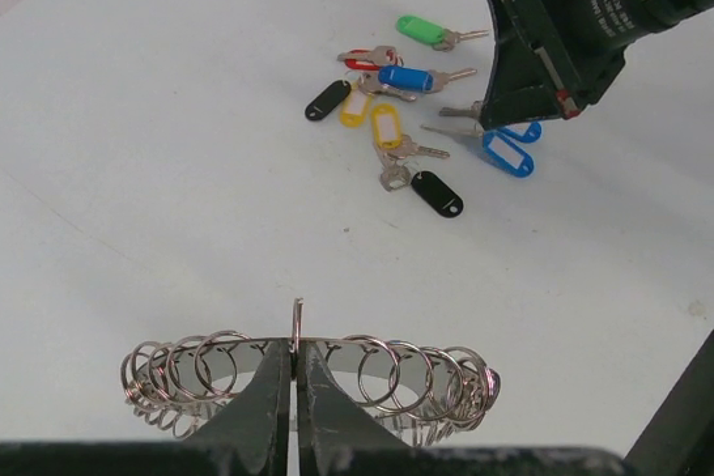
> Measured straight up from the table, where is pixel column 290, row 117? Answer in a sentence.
Relative to the table, the height of pixel column 290, row 117 is 0 mm.
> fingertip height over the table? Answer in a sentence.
The fingertips are 214 mm off the table.
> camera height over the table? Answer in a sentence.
The camera is 359 mm above the table.
